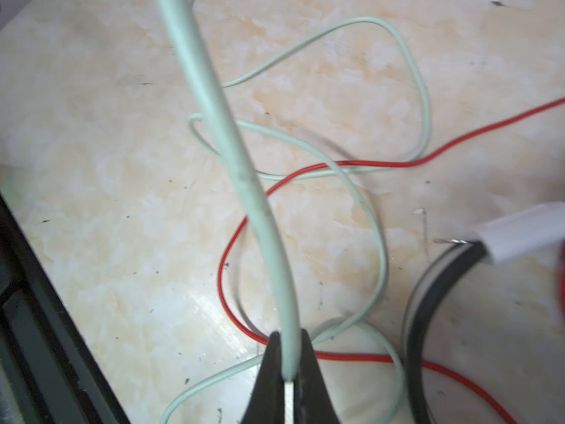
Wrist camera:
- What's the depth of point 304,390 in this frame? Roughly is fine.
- ~3 in
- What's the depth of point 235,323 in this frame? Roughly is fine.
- ~7 in
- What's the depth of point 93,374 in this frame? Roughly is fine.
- ~8 in
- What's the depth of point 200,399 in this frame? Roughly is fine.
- ~7 in
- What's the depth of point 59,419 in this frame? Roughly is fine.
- ~8 in
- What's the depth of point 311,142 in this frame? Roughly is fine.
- ~8 in
